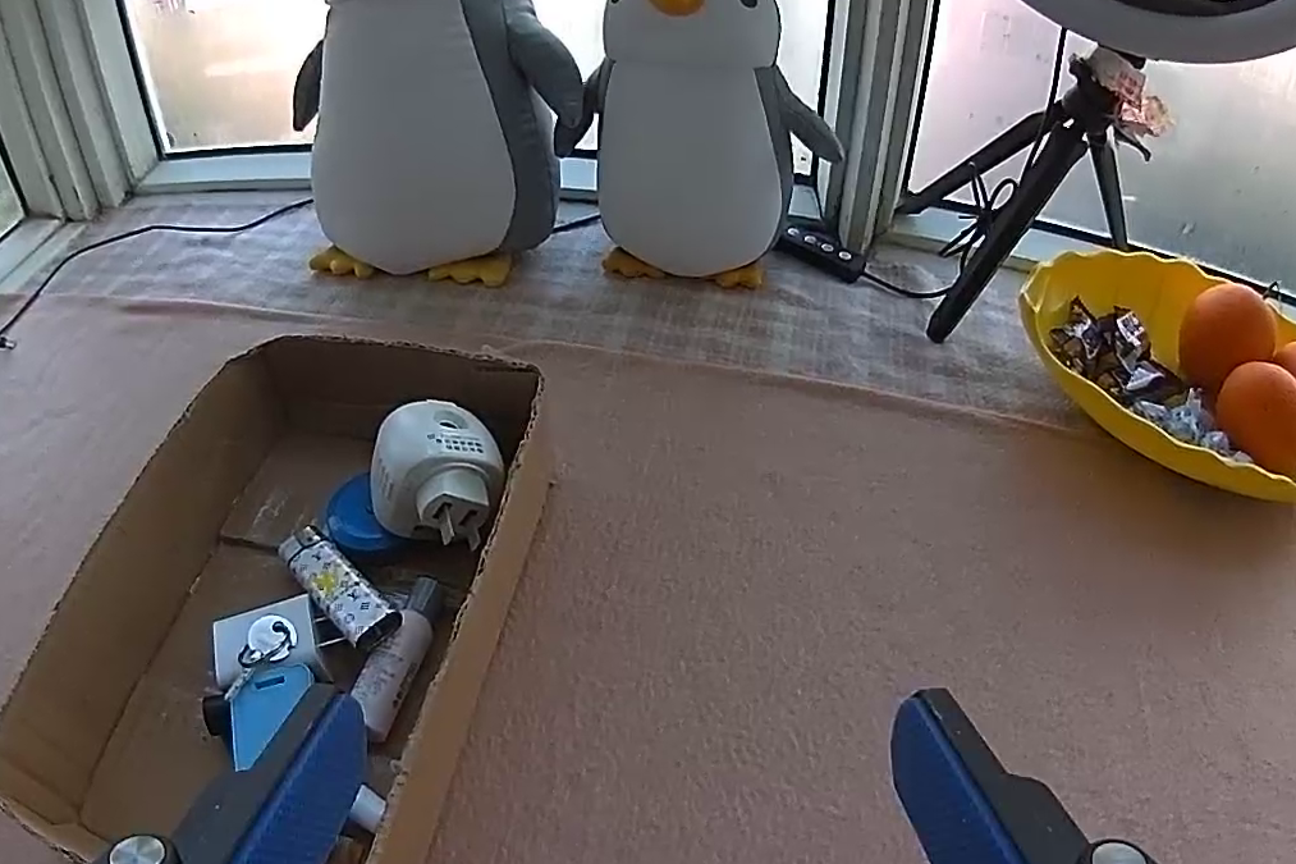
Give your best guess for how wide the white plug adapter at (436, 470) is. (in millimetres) 57mm
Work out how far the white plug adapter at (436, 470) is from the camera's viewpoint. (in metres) 0.305m
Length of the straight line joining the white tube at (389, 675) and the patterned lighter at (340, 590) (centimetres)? 4.4cm
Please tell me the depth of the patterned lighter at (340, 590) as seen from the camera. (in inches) 12.0in
